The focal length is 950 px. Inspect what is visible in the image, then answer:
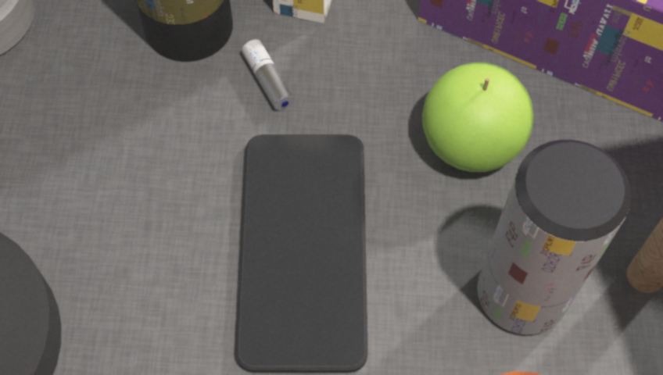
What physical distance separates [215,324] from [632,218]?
25.8cm

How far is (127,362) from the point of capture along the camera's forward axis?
0.530 m

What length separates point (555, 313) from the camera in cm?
50.9

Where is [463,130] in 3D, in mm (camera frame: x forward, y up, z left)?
(543, 33, -76)

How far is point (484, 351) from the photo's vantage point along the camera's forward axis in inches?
21.01

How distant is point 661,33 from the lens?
1.787 feet

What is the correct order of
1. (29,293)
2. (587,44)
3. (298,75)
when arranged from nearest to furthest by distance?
(29,293) < (587,44) < (298,75)

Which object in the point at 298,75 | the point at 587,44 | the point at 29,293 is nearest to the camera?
the point at 29,293

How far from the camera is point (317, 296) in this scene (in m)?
0.540

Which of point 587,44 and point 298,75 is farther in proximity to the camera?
point 298,75

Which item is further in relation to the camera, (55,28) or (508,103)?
(55,28)

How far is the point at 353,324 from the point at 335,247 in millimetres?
49

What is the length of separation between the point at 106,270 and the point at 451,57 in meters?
0.262

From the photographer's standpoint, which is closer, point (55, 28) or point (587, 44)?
point (587, 44)

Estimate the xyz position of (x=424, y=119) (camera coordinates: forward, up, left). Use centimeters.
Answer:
(56.5, 4.0, -5.6)

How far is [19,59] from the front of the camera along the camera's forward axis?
24.71 inches

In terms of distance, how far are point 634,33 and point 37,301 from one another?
371 millimetres

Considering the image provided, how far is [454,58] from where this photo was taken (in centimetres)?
62.9

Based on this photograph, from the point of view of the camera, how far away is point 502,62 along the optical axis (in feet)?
2.061

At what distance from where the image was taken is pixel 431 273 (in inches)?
21.90

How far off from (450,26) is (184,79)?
0.592ft

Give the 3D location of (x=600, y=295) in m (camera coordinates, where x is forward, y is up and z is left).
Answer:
(0.550, -0.063, -0.156)

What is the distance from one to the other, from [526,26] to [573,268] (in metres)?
0.201
